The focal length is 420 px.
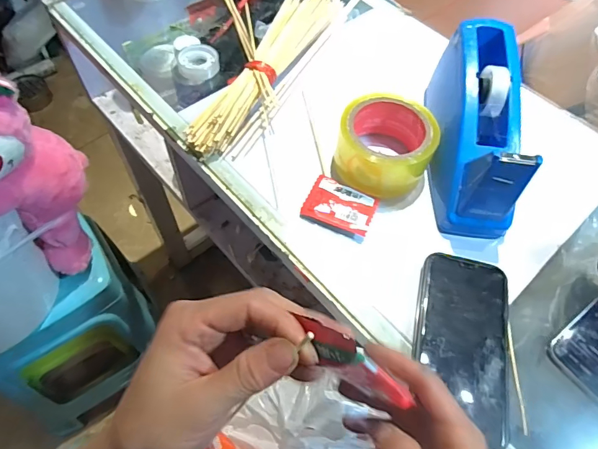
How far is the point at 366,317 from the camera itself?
381 millimetres

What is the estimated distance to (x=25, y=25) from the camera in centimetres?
147.4

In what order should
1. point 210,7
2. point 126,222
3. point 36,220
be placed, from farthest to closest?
point 126,222 → point 210,7 → point 36,220

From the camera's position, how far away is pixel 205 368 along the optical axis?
0.21 metres

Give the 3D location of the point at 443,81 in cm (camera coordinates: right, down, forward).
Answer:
(16.6, -16.4, 48.3)

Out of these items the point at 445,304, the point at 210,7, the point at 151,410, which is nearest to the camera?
the point at 151,410

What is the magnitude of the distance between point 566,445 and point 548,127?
373 mm

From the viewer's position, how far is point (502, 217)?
1.338 feet

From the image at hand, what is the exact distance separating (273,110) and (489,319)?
1.061 feet

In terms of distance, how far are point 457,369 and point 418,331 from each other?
0.139 feet

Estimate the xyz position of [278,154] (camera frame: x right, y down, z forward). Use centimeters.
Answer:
(-2.3, -8.0, 47.7)

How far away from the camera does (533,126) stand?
552 mm

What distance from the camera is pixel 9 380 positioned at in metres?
0.73

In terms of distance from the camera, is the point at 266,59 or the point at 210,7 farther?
the point at 210,7

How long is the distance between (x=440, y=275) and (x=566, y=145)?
29.0cm

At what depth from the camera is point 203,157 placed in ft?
1.51

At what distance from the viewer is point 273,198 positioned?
0.45 meters

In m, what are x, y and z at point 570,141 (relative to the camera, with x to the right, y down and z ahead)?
(0.342, -0.105, 0.532)

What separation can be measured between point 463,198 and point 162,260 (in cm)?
99.5

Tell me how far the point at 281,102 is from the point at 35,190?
33.5cm

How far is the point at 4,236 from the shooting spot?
21.75 inches

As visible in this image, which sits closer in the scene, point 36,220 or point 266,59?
point 266,59

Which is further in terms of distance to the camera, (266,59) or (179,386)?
(266,59)
